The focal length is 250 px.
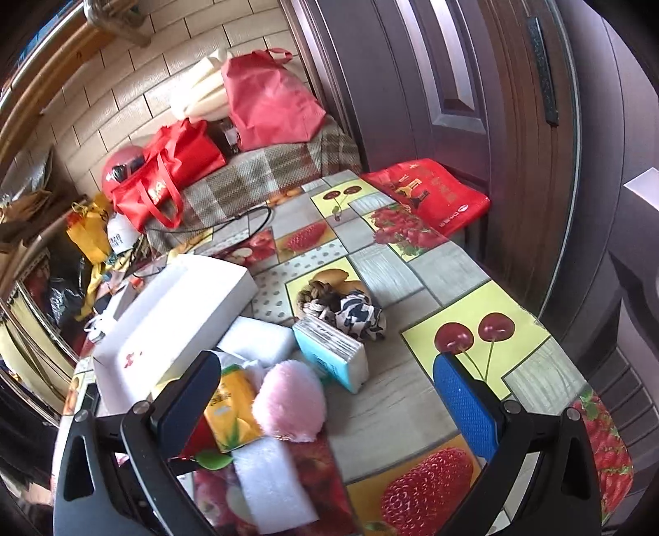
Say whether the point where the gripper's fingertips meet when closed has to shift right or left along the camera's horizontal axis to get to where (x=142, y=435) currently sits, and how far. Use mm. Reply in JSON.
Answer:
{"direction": "left", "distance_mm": 55}

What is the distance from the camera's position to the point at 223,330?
313mm

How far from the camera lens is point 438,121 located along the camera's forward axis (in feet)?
1.758

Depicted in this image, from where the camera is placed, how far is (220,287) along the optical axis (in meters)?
0.399

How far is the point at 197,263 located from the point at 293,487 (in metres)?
0.411

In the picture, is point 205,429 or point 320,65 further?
point 320,65

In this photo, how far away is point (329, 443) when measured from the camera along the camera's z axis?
184 mm

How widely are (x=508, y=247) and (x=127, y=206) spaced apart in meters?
0.994

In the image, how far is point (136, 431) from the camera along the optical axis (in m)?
0.049

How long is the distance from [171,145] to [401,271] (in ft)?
2.324

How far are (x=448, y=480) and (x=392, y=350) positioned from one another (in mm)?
138

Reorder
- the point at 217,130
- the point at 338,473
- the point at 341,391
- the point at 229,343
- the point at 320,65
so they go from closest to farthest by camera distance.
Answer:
the point at 338,473, the point at 341,391, the point at 229,343, the point at 320,65, the point at 217,130

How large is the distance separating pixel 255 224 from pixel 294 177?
0.720ft

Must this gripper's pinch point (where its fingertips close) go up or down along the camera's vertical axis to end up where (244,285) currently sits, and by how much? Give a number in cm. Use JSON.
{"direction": "up", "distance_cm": 2.8}

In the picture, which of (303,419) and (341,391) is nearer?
(303,419)

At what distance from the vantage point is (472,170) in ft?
1.682

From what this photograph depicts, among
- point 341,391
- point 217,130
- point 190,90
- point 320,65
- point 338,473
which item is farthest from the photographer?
point 217,130

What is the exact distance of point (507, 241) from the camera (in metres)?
0.346

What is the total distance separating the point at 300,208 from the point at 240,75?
1.452ft

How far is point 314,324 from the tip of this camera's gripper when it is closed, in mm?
101

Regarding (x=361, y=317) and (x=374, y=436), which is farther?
(x=361, y=317)

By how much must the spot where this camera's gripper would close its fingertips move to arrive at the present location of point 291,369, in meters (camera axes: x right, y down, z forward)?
(-0.032, 0.041, 0.079)

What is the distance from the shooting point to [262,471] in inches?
6.32

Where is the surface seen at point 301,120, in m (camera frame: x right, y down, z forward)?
(-0.069, -0.418, 0.573)

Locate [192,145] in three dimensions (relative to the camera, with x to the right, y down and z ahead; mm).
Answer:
(-397, -393, 593)

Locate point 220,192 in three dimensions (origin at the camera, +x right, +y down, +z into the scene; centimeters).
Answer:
(-32.2, -25.9, 68.0)

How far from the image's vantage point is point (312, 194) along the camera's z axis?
1.845 ft
